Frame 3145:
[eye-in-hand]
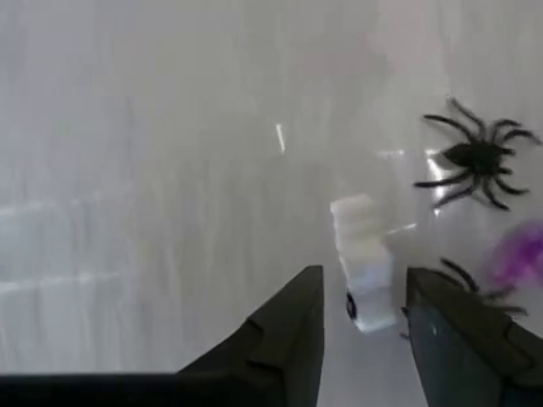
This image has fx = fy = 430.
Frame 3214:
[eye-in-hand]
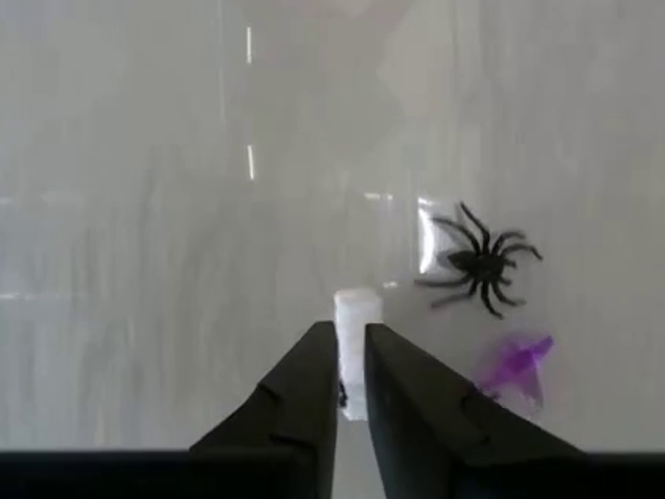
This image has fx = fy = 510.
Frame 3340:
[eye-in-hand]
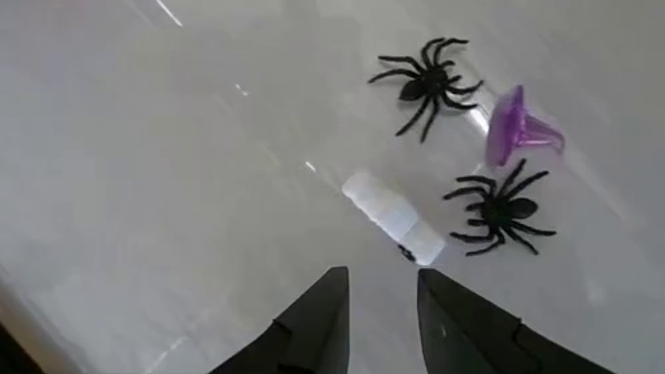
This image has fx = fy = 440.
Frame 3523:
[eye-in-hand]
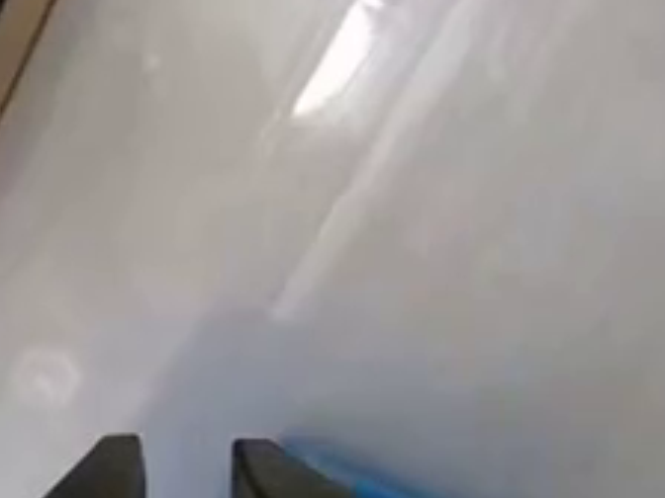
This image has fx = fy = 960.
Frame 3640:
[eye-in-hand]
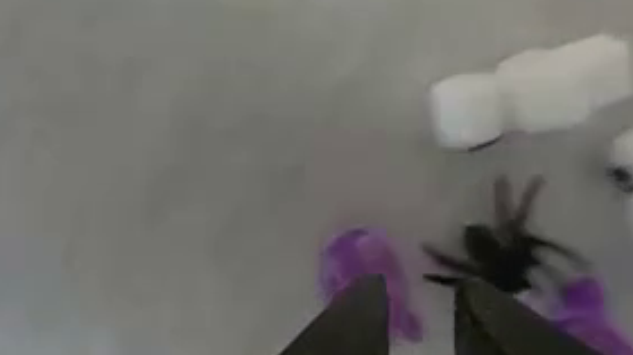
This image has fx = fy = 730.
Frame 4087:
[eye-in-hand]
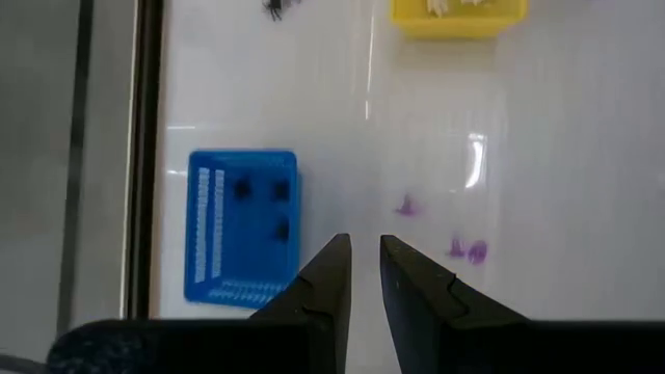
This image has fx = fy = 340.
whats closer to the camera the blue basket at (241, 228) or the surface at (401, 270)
surface at (401, 270)

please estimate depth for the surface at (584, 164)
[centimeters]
31.3

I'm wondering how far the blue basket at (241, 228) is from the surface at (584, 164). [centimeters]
35.2

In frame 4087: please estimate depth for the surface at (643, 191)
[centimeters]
30.3

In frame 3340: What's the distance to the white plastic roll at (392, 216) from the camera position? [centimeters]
13.6

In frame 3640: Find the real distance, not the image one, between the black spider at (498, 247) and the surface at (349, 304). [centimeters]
5.3

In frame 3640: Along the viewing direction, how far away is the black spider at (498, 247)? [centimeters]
13.8

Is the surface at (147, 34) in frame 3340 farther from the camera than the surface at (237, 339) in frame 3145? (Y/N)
Y

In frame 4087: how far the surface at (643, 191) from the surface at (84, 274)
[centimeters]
181.8

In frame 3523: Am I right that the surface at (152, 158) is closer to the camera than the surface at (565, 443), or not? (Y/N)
Y

